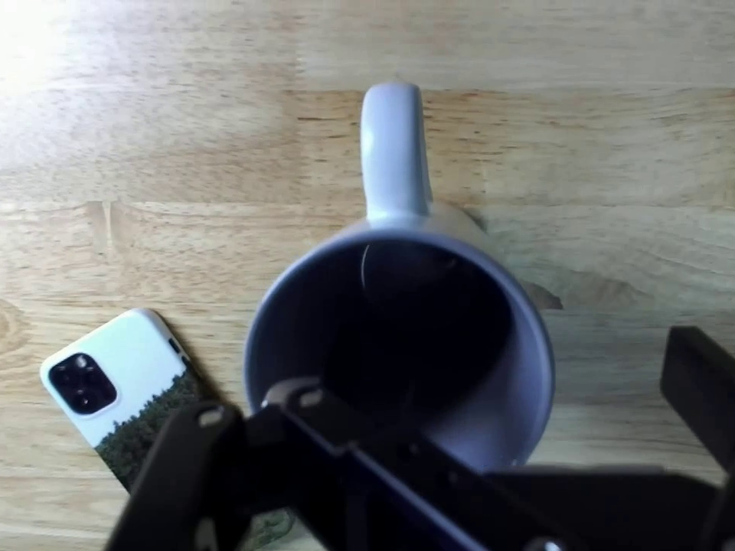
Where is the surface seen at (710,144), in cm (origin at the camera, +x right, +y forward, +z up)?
(15.2, 23.8, 5.8)

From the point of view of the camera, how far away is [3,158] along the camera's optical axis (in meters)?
0.289

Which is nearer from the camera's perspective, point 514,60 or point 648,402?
point 514,60

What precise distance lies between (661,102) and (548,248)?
0.261 feet

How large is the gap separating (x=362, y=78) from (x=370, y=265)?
3.33 inches

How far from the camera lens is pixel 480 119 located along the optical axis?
250 millimetres

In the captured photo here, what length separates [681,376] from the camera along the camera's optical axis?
14.4cm

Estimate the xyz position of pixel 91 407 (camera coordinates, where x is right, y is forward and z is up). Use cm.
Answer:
(-14.5, 30.9, -7.0)

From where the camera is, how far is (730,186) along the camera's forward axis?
241 mm

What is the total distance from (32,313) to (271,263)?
0.436 feet

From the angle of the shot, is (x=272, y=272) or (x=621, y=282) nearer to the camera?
(x=621, y=282)

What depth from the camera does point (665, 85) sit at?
0.770ft

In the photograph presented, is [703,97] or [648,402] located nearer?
[703,97]

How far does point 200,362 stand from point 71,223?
0.093m

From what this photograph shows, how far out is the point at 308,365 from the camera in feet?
0.633

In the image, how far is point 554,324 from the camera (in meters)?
0.270

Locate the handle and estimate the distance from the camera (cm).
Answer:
(391,148), 15.9 cm

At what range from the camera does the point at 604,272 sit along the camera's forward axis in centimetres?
26.0
